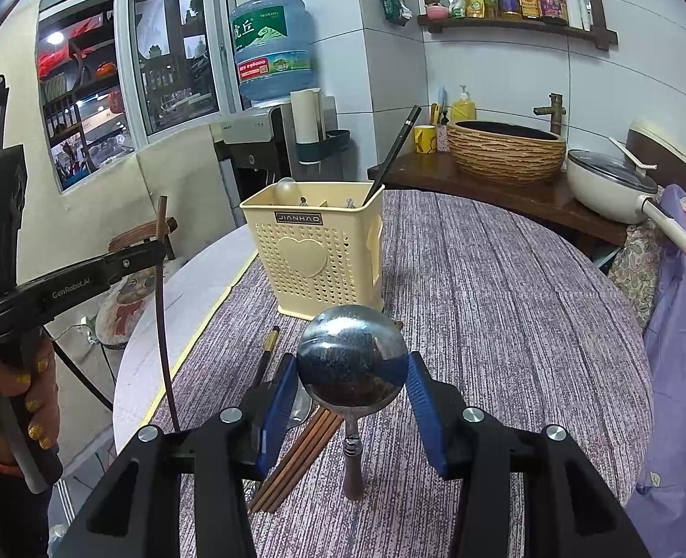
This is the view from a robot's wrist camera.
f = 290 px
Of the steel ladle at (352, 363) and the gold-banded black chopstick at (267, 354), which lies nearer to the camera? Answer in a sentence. In this photo, of the steel ladle at (352, 363) and the gold-banded black chopstick at (267, 354), the one closer to the camera is the steel ladle.
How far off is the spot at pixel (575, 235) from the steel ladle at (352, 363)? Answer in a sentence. The real-world distance between the steel ladle at (352, 363) and the spot at pixel (575, 235) is approximately 74.7 cm.
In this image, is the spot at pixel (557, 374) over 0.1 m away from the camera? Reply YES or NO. YES
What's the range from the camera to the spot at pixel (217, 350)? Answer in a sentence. The distance between the lens and the spot at pixel (217, 350) is 33.5 cm.
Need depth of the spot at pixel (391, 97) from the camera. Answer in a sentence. Relative to the camera, the spot at pixel (391, 97) sits at a depth of 86.2 cm.
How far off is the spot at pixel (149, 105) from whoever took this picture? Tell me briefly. The depth of the spot at pixel (149, 105) is 73.5 cm.
